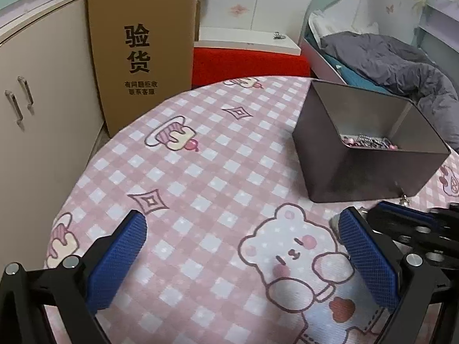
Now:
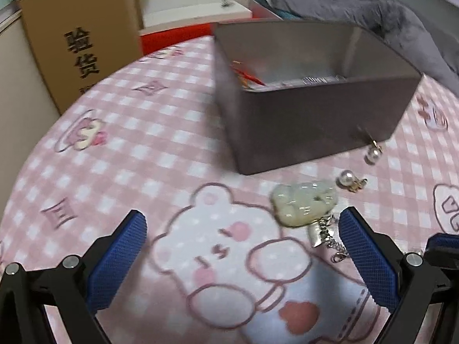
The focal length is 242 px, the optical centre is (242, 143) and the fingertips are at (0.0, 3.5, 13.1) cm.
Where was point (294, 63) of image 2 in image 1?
[355, 120]
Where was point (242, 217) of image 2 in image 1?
[311, 232]
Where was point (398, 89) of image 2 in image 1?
[432, 161]
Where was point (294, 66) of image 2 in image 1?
[355, 123]
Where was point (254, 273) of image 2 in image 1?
[316, 274]
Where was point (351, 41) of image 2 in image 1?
[402, 115]
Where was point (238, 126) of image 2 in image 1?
[317, 165]
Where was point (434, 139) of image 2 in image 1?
[447, 202]
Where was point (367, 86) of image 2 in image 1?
[411, 155]
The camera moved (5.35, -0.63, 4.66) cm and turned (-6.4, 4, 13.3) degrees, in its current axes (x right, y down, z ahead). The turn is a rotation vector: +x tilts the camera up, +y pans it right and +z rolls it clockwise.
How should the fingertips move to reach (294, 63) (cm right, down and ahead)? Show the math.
In image 1: (355, 120)
Lens distortion: too large to triangulate
Depth by eye: about 20.9 cm
Right of the camera: about 4.7 cm
Down from the camera: about -7.3 cm
Offset = (right, down, depth) - fingertips = (4.7, -7.3, 20.9) - (0.0, 3.5, 13.1) = (4.7, -10.8, 7.8) cm
Would closing now pinch that exact spot? no
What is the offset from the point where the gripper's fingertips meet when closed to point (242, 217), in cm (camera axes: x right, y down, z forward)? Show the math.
In image 1: (311, 232)
Lens distortion: too large to triangulate
Depth by eye: about 13.7 cm
Right of the camera: about -0.1 cm
Down from the camera: about 4.4 cm
Offset = (right, down, depth) - fingertips = (-0.1, 4.4, 13.7) - (0.0, 3.5, 13.1) = (-0.1, 0.9, 0.6) cm
Would closing now pinch that exact spot? maybe
